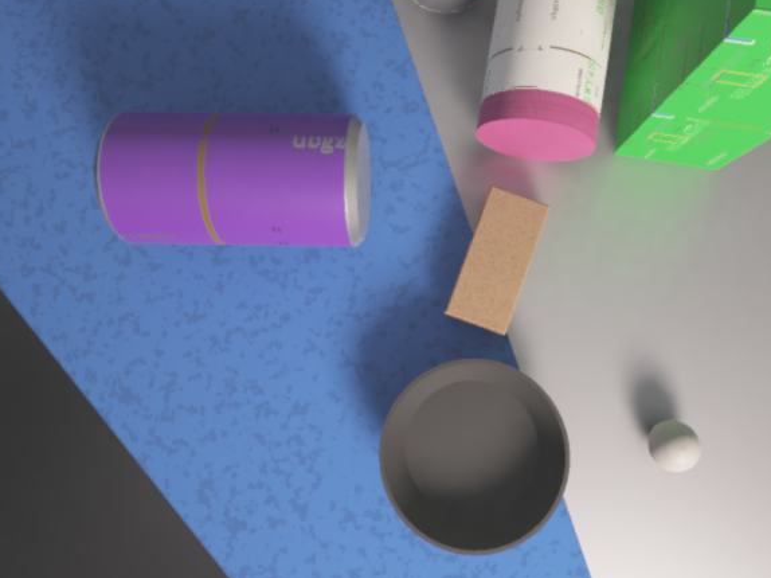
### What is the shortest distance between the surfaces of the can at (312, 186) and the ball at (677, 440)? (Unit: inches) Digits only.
7.0

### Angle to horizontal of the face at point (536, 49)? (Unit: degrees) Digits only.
17

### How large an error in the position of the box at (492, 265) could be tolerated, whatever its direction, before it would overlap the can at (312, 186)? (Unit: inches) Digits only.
2.1

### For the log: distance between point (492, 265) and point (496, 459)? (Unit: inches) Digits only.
4.0

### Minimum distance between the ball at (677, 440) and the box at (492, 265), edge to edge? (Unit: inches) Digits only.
3.5

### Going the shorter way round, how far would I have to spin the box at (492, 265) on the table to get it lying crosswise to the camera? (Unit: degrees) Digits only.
69

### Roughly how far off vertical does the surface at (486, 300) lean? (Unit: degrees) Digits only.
90

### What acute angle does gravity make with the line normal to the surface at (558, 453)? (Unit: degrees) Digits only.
65

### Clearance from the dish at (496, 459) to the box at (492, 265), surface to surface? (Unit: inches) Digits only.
0.6

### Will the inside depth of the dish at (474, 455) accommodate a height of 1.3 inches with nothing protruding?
No

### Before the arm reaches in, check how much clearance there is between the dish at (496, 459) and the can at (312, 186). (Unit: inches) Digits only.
2.8

